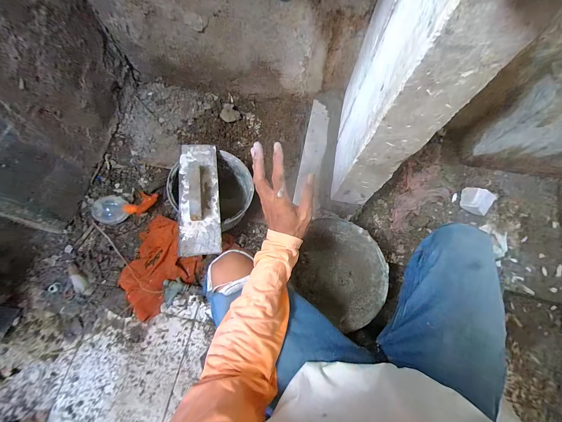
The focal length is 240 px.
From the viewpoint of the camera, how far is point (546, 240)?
2.646ft

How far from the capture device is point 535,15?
22.1 cm

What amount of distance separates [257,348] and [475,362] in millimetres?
380

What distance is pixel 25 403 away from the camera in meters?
0.65

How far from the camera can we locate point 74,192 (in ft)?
2.60

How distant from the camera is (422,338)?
45.8 centimetres

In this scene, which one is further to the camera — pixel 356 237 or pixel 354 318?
pixel 356 237

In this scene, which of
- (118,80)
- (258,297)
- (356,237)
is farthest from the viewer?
(118,80)

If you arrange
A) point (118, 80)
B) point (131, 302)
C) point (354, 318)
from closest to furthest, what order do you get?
1. point (354, 318)
2. point (131, 302)
3. point (118, 80)

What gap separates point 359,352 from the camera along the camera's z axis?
0.46 meters

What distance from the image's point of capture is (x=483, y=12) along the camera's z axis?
0.23m

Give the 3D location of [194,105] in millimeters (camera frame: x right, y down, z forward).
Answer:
(-339, -416, 951)

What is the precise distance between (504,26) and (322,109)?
647 millimetres

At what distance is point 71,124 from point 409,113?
91.6cm

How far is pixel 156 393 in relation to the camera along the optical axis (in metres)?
0.67

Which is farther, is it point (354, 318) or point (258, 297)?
point (354, 318)

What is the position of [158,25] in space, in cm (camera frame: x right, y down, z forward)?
(-38.5, -58.4, 76.0)

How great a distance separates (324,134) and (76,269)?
905mm

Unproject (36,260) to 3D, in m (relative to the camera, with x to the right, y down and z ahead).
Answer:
(-0.759, 0.155, 0.751)

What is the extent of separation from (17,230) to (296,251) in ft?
2.82

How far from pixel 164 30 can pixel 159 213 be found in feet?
1.93

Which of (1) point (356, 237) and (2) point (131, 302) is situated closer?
(1) point (356, 237)

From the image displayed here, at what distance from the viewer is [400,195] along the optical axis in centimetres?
79.9
